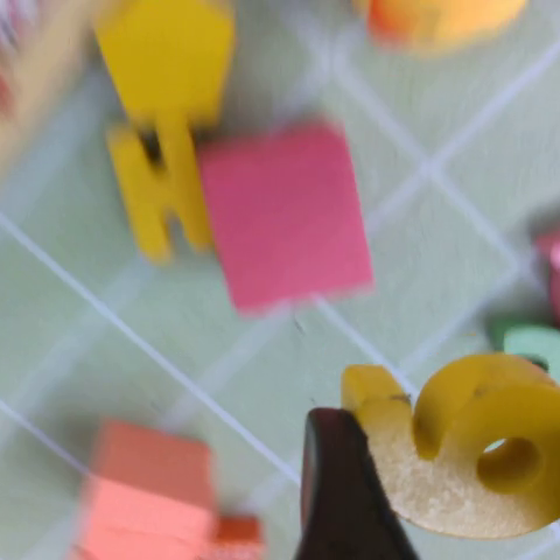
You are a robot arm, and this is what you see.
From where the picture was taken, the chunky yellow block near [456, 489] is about 11.2 centimetres away.
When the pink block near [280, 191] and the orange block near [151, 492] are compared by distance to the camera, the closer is the pink block.
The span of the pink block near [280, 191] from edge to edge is 3.6 centimetres.
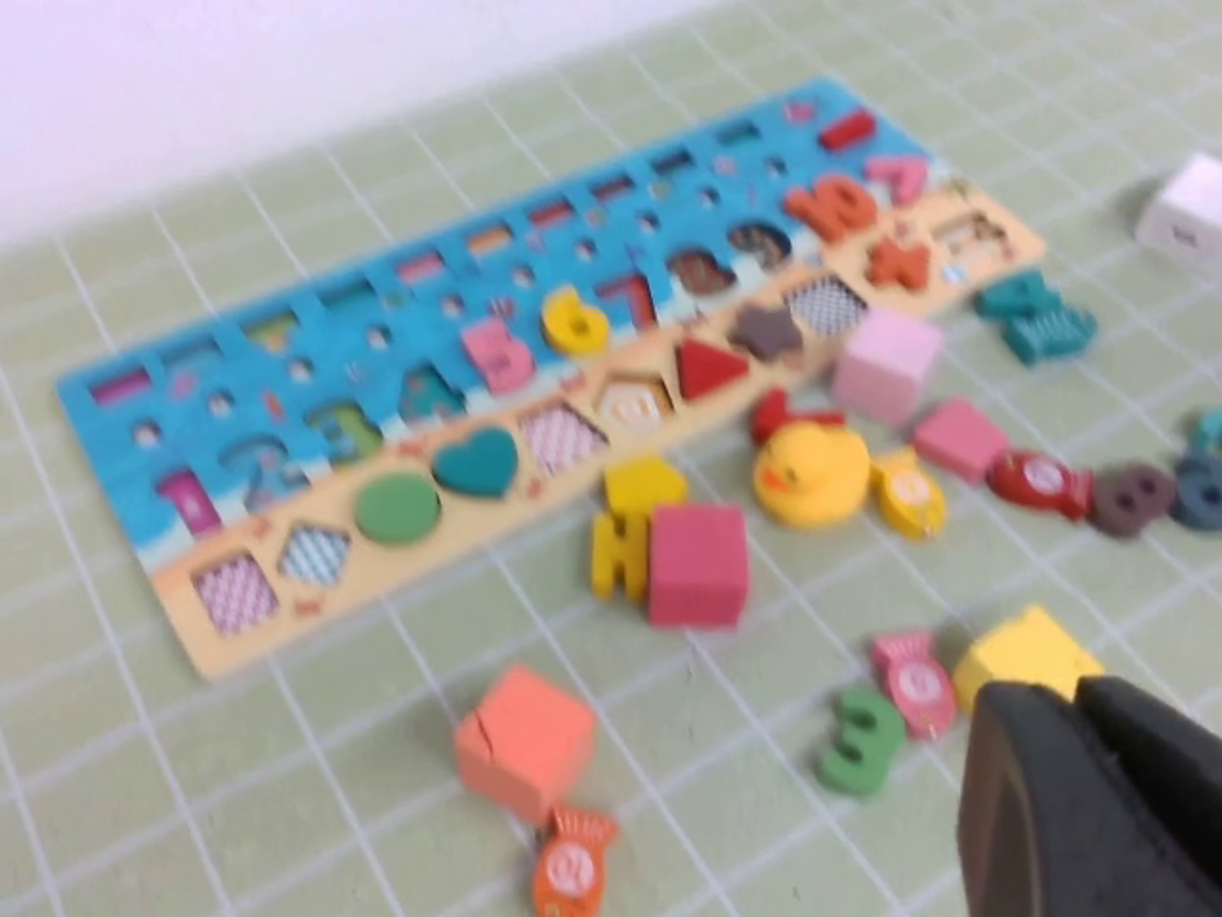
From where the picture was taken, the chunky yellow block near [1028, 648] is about 42.0 centimetres away.
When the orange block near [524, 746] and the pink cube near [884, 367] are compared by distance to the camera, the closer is the orange block.
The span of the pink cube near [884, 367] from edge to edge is 3.7 centimetres.
